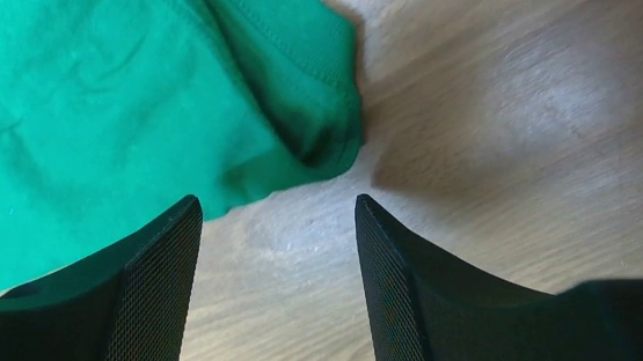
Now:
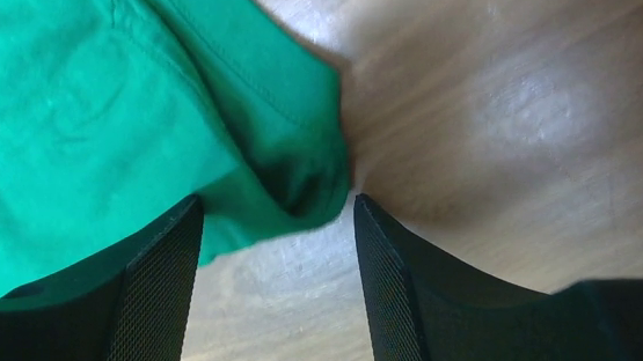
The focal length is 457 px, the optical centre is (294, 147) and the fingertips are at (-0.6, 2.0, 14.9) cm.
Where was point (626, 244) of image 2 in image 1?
[631, 203]
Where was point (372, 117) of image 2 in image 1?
[387, 70]
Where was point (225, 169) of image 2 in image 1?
[241, 120]
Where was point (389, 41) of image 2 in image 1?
out of view
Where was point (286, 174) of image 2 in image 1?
[301, 125]
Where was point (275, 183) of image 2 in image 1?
[290, 135]
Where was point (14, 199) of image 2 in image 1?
[38, 148]
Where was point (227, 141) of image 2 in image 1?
[244, 92]
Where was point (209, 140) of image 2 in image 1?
[226, 91]
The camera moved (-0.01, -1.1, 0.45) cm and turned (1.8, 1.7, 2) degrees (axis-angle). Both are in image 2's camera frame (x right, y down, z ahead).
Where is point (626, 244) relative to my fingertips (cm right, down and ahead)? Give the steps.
Match in image 1: (631, 203)
Lens distortion: small
With the camera's turn undone = (631, 203) rotated by (-1.8, -1.7, -2) degrees = (614, 205)
Shift in y = 205 - 244 = -39 px
Pixels from centre = 205 - 147 = 58 px
Depth = (focal length × move down - pixels from centre × move ahead) / shift = (457 × (-1.1) - 58 × 0.45) / (-39) = (-502.7 - 26.1) / (-39) = -528.8 / (-39) = 13.6 cm
Right of the camera ≈ 10.1 cm
Down from the camera ≈ 3.0 cm
Offset = (right, down, depth) - fingertips = (10.1, 3.0, 13.6) - (-0.6, 2.0, 14.9) = (10.7, 1.0, -1.3) cm
Would closing now pinch that exact spot? no
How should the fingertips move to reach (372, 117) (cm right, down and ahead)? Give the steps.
Match in image 1: (387, 70)
Lens distortion: small
With the camera's turn undone = (387, 70) rotated by (-1.8, -1.7, -2) degrees = (370, 82)
Shift in y = 82 - 117 = -35 px
Pixels from centre = 82 - 147 = -65 px
Depth = (focal length × move down - pixels from centre × move ahead) / shift = (457 × (-1.1) - (-65) × 0.45) / (-35) = (-502.7 - (-29.25)) / (-35) = -473.45 / (-35) = 13.5 cm
Right of the camera = (x - centre x) × depth / focal length = (372 - 294) × 13.5 / 457 = 2.3 cm
Down from the camera = (y - centre y) × depth / focal length = (117 - 147) × 13.5 / 457 = -0.9 cm
Offset = (right, down, depth) - fingertips = (2.3, -0.9, 13.5) - (-0.6, 2.0, 14.9) = (2.9, -2.9, -1.4) cm
Would closing now pinch that exact spot? no
